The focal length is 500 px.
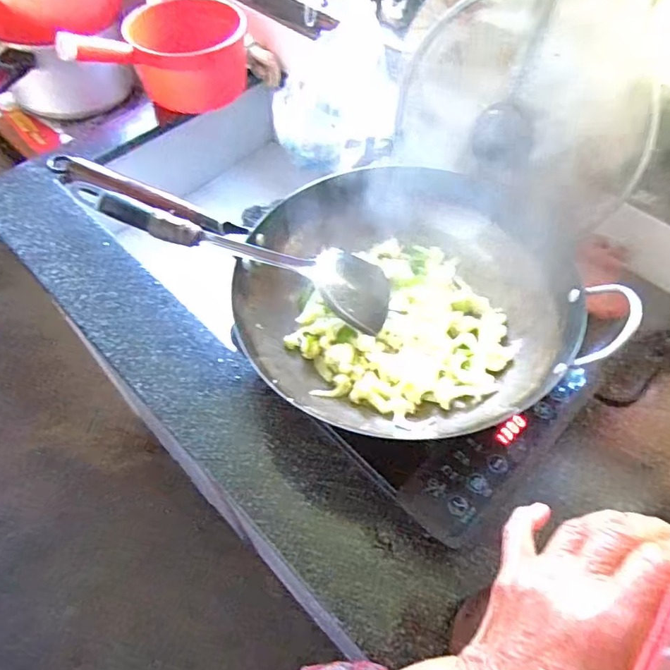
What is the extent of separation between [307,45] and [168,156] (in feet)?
1.177

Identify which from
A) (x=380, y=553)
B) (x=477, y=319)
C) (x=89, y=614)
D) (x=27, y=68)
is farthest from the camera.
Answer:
(x=89, y=614)

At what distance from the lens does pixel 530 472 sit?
0.502 metres

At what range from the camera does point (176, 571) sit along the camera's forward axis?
1.312m

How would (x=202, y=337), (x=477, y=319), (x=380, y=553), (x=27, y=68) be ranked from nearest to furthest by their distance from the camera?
(x=380, y=553) → (x=477, y=319) → (x=202, y=337) → (x=27, y=68)

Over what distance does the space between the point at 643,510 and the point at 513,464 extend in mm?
153

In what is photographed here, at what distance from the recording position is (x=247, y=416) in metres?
0.564

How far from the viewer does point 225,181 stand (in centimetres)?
112.7

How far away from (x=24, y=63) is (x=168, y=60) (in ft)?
1.342

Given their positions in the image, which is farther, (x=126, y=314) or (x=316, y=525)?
(x=126, y=314)

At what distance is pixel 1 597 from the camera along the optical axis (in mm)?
1190

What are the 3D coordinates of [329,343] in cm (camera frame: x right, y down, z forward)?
(-0.6, 0.9, 52.7)

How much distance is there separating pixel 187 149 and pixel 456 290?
0.706 metres

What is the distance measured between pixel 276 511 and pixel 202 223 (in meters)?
0.302

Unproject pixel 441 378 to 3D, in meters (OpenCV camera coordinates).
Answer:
(0.107, 0.044, 0.508)

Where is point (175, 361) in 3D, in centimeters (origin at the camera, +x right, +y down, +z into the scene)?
(-19.3, 3.2, 60.2)

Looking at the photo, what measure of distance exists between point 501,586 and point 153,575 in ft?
4.199

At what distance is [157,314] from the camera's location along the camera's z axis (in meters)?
0.641

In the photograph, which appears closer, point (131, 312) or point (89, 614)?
point (131, 312)

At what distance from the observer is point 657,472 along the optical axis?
549 mm

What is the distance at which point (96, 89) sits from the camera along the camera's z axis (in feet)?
3.583

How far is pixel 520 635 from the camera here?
8.83 inches

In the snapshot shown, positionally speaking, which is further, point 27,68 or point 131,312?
point 27,68
